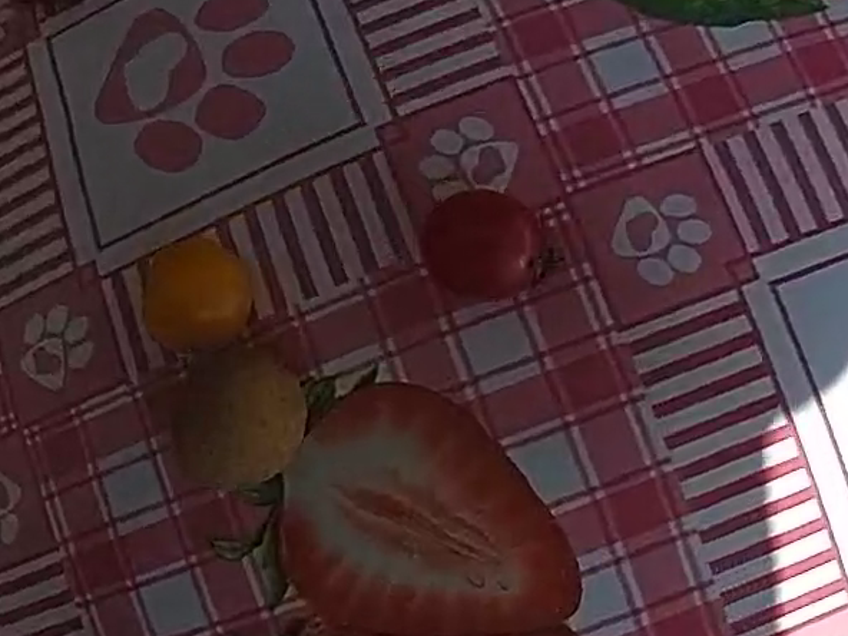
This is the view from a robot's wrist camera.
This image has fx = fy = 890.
### Compared to 0.05 m, is the red cherry tomato at (484, 239) wider?
A. No
B. Yes
A

### Please give distance of the dull tan fruit at (238, 414) from the red cherry tomato at (484, 239).
A. 0.05 m
B. 0.02 m
C. 0.03 m
D. 0.01 m
A

### How far is the dull tan fruit at (238, 414) from me, looking through this camera?
A. 0.08 m
B. 0.33 m
C. 0.16 m
D. 0.69 m
C

